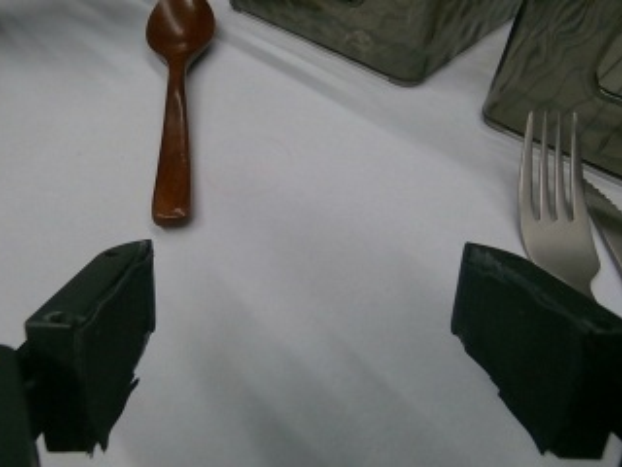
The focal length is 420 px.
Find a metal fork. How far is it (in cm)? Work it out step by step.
Location: (554, 228)
Edge pixels: (519, 211), (585, 201)
Size in pixels = √((585 - 519)² + (211 - 201)²) = 67 px
Physical size ≈ 2.5 cm
Depth = focal length · physical size / size in pixels = 420 · 2.5 / 67 = 15.7 cm
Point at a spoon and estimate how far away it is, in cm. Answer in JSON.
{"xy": [181, 20], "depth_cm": 24.2}
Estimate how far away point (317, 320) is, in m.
0.138
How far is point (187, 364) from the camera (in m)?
0.133
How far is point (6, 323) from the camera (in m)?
0.147
